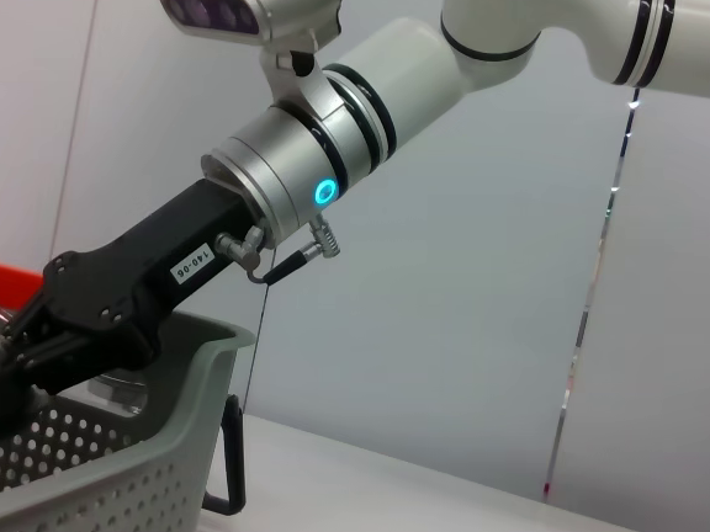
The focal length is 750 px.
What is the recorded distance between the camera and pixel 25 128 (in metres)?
0.694

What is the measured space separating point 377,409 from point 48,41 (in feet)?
1.790

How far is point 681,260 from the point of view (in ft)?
2.824

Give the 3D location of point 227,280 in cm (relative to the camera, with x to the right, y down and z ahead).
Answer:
(-15.8, 1.8, 92.4)

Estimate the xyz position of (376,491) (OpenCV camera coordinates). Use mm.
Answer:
(21, 224, 741)

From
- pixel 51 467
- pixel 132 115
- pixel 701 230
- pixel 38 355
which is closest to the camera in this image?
pixel 38 355

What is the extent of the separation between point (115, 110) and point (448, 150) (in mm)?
391

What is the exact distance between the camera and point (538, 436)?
889 millimetres

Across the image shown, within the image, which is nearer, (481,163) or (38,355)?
(38,355)

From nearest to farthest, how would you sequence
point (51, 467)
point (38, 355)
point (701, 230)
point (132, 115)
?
point (38, 355) → point (51, 467) → point (132, 115) → point (701, 230)

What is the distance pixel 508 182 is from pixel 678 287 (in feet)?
0.733

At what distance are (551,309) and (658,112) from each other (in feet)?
0.829

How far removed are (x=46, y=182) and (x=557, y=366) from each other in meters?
0.592

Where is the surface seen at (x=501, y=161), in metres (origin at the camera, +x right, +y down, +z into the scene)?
(0.174, -0.124, 0.902)

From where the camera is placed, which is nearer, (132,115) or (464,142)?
(132,115)

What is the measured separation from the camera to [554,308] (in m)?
0.887

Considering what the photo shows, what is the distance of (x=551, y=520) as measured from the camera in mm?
768

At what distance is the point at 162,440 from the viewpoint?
0.959ft

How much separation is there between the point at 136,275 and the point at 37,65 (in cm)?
43.5

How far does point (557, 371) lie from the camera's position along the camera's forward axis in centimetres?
88.5

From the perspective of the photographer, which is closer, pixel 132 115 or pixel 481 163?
pixel 132 115

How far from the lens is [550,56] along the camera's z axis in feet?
2.930

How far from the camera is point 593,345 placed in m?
0.878
